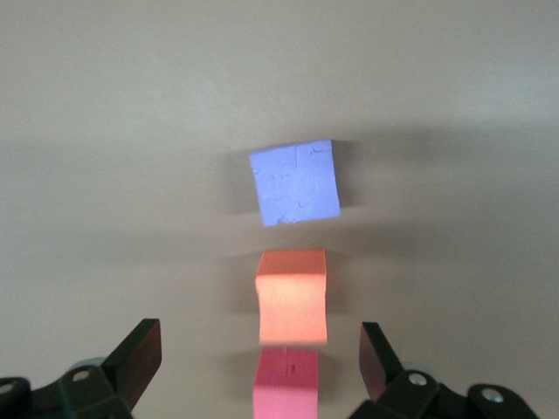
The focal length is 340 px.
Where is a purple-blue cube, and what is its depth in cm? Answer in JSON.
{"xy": [296, 182], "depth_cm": 26.0}
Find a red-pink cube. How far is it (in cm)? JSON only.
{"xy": [286, 384], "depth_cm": 31.7}
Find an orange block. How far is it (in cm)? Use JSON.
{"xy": [292, 295], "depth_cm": 28.5}
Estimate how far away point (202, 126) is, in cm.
31.3
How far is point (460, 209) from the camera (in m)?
0.31
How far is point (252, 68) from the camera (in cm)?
29.7
